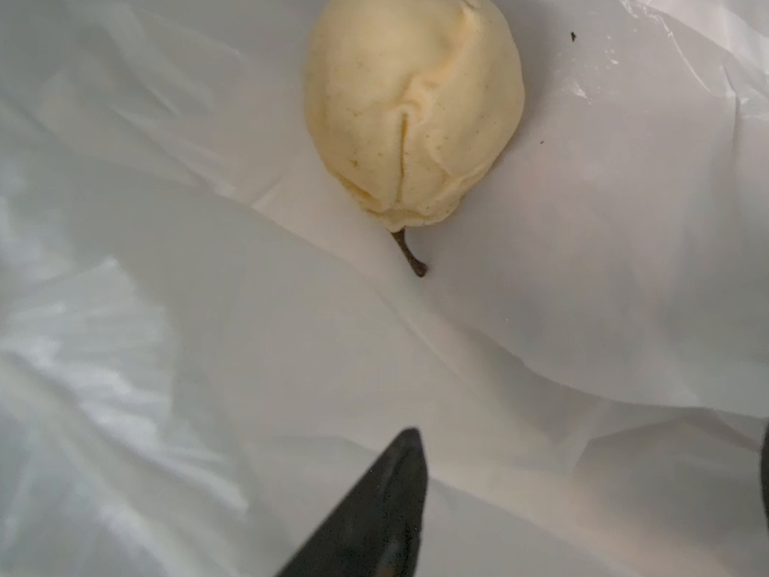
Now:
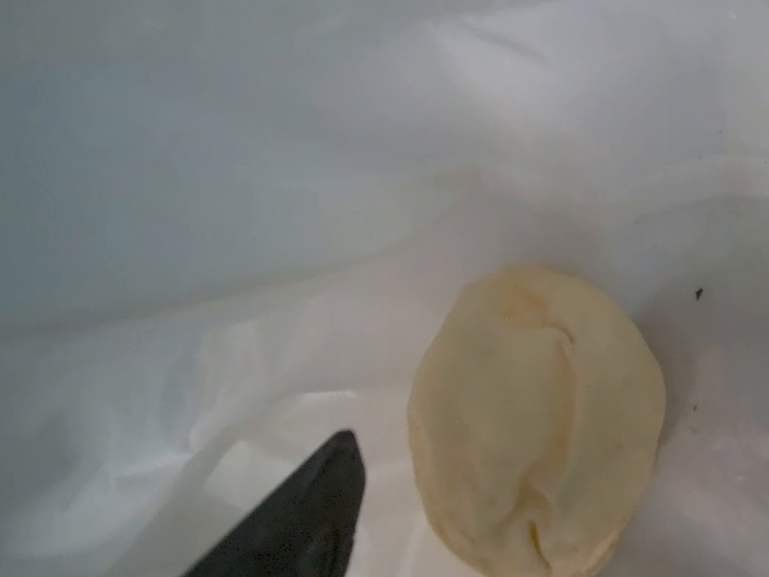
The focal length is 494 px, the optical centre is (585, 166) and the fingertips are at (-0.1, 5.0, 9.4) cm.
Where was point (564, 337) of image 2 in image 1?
[464, 3]
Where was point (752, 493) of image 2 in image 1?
[568, 199]
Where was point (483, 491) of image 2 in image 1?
[374, 74]
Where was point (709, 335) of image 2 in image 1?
[571, 74]
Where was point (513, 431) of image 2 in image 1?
[412, 35]
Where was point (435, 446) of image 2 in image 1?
[341, 36]
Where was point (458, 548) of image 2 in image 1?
[336, 124]
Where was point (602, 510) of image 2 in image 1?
[462, 142]
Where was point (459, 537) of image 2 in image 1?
[342, 112]
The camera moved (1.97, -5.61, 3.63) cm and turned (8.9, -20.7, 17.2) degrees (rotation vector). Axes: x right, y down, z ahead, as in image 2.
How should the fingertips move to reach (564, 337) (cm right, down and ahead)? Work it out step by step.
Match in image 1: (464, 3)
Lens distortion: small, but non-square pixels can throw off triangulation
Depth ~ 13.0 cm
Right of the camera ~ -0.6 cm
Down from the camera ~ 4.2 cm
Offset = (right, down, depth) - fingertips = (-0.6, 4.2, 13.0) - (-0.1, 5.0, 9.4) = (-0.5, -0.8, 3.6) cm
Between the fingers? no
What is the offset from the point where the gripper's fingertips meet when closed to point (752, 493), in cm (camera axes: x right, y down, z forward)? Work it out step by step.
Match in image 1: (568, 199)
Lens distortion: small, but non-square pixels can throw off triangulation
Depth ~ 13.9 cm
Right of the camera ~ 4.7 cm
Down from the camera ~ 8.6 cm
Offset = (right, down, depth) - fingertips = (4.7, 8.6, 13.9) - (-0.1, 5.0, 9.4) = (4.8, 3.6, 4.5) cm
Between the fingers? no
